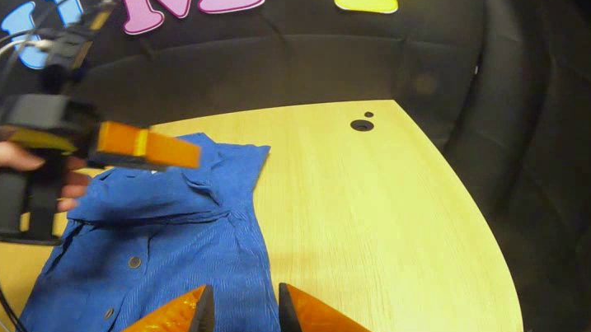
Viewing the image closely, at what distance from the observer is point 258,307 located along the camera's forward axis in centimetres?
24.9

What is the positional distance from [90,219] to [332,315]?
43.0cm

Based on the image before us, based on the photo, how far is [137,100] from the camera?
654mm

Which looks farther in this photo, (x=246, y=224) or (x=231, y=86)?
(x=231, y=86)

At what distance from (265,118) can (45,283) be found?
2.156 feet

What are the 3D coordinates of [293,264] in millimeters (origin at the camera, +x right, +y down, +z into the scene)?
(0, 139, 311)

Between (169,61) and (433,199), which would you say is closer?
(433,199)

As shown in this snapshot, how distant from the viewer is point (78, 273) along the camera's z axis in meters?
0.27

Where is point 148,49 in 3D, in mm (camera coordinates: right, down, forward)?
(-361, -357, 550)

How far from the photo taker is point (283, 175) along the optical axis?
474 mm

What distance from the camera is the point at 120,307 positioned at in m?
0.21

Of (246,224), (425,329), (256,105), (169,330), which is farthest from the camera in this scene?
(256,105)

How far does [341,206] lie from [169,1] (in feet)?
2.08

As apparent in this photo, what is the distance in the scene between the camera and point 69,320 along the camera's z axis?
0.20 metres

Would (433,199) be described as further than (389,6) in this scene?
No

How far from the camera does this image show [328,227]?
361mm

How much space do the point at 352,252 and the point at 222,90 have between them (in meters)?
0.57

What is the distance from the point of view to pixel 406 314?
0.24 m

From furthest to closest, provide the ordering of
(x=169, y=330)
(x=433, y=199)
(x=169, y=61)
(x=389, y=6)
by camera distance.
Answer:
(x=169, y=61), (x=389, y=6), (x=433, y=199), (x=169, y=330)

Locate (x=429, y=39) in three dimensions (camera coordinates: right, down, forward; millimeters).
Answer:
(382, -391, 581)

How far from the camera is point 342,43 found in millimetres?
597

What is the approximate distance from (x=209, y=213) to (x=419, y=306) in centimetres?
32.2

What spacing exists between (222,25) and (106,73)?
367 mm
